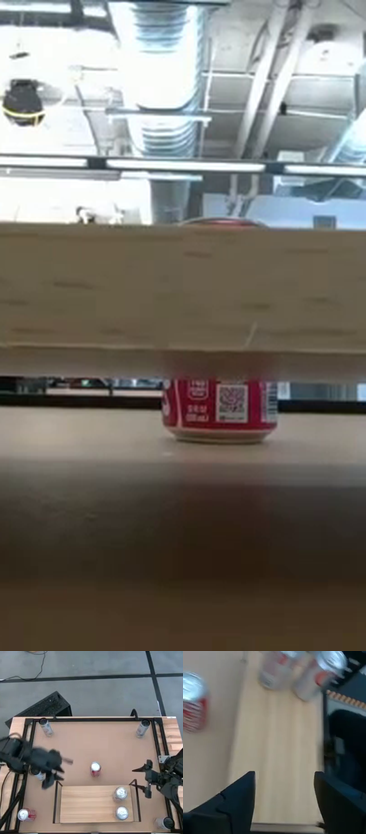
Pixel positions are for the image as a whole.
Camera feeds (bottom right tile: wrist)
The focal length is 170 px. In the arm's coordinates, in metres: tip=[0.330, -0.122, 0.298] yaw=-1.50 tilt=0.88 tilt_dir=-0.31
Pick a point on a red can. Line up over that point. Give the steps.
Red can: at (188, 700)
Where the gripper would land: (217, 814)
Gap right in the picture ≈ -0.084 m
Gap up in the picture ≈ 0.151 m
Picture right, in the arm's axes = (cos(yaw), sin(yaw)) = (cos(-1.50), sin(-1.50)) = (0.071, -0.997)
Picture up, in the arm's axes = (-sin(yaw), cos(yaw)) = (0.997, 0.071)
Move = gap right * picture right + gap up * picture up = -0.084 * (0.071, -0.997) + 0.151 * (0.997, 0.071) = (0.145, 0.094) m
Target = tip + move = (0.330, -0.122) + (0.145, 0.094) = (0.475, -0.028) m
Distance to move = sqrt(0.145^2 + 0.094^2) = 0.173 m
Lined up before the move (within 0.02 m)? 0.173 >= 0.02, so no
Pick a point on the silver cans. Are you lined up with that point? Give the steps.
Silver cans: at (318, 673)
Where the gripper would land: (217, 814)
Gap right in the picture ≈ 0.136 m
Gap up in the picture ≈ 0.256 m
Picture right, in the arm's axes = (cos(yaw), sin(yaw)) = (cos(-1.50), sin(-1.50)) = (0.071, -0.997)
Picture up, in the arm's axes = (-sin(yaw), cos(yaw)) = (0.997, 0.071)
Move = gap right * picture right + gap up * picture up = 0.136 * (0.071, -0.997) + 0.256 * (0.997, 0.071) = (0.265, -0.117) m
Target = tip + move = (0.330, -0.122) + (0.265, -0.117) = (0.595, -0.239) m
Distance to move = sqrt(0.265^2 + (-0.117)^2) = 0.290 m
Lined up (within 0.02 m)? 0.290 >= 0.02, so no
